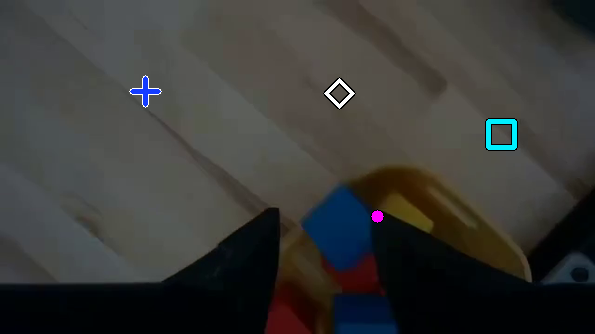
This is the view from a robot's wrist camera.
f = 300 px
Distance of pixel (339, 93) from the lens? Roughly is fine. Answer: 192 millimeters.
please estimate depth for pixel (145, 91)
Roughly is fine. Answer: 196 millimeters.
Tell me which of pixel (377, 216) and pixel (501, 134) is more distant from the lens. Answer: Pixel (501, 134).
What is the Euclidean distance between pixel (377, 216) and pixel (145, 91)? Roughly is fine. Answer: 172 millimeters.
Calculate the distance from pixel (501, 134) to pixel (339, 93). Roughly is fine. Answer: 107 millimeters.
